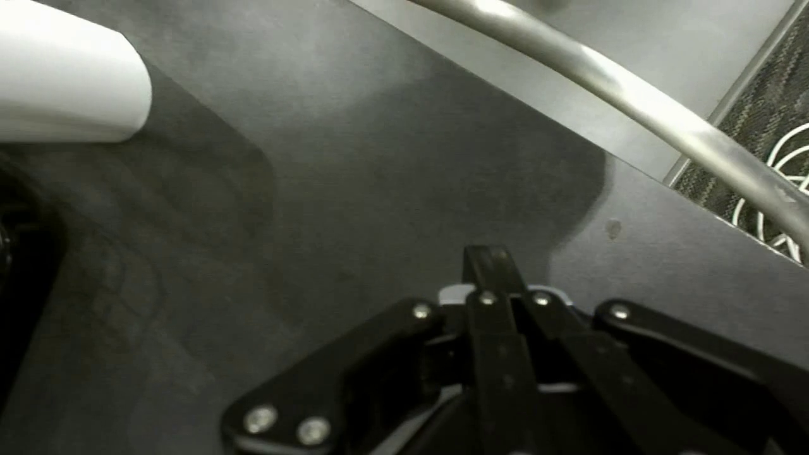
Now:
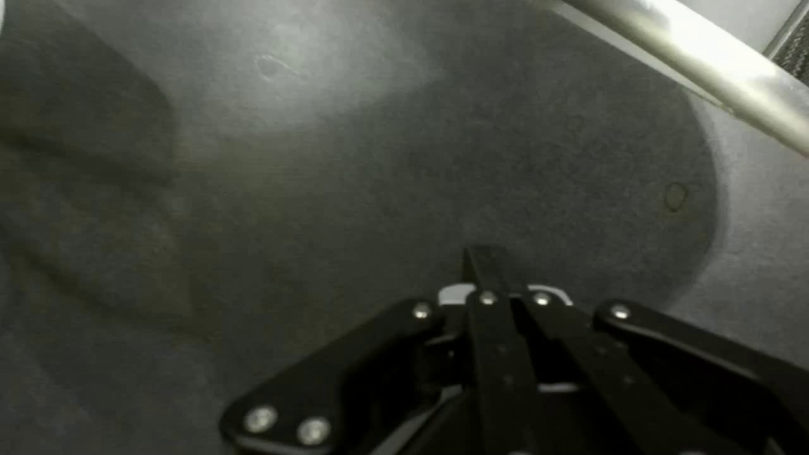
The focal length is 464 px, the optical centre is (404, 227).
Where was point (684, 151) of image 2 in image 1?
[617, 199]
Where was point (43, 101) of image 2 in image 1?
[178, 160]
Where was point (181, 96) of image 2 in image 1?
[276, 158]
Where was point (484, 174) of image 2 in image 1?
[485, 213]
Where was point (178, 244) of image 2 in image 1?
[274, 259]
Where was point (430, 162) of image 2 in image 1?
[449, 204]
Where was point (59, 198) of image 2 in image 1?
[189, 227]
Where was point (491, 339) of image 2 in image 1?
on the gripper
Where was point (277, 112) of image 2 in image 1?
[344, 170]
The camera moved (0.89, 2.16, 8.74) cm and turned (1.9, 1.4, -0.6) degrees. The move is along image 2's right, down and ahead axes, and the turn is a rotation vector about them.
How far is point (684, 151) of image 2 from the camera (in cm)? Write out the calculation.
Same point in image 1: (617, 199)
Lens distortion: small
Without the rotation = (617, 199) rotated by (-1.9, -1.4, 0.6) degrees = (603, 217)
Parallax in x = 603 - 684 = -81 px
Pixels from centre = 603 - 404 = 199 px
Depth = (focal length * move right - pixels from centre * move ahead) / parallax = (464 * 0.89 - 199 * 8.74) / (-81) = (412.96 - 1739.26) / (-81) = -1326.3 / (-81) = 16.4 cm
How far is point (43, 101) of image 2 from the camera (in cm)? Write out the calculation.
Same point in image 1: (178, 160)
Lens distortion: small
Without the rotation = (178, 160) rotated by (-1.9, -1.4, 0.6) degrees = (165, 172)
Parallax in x = 165 - 43 = 122 px
Pixels from centre = 165 - 404 = -239 px
Depth = (focal length * move right - pixels from centre * move ahead) / parallax = (464 * 0.89 - (-239) * 8.74) / 122 = (412.96 - (-2088.86)) / 122 = 2501.82 / 122 = 20.5 cm
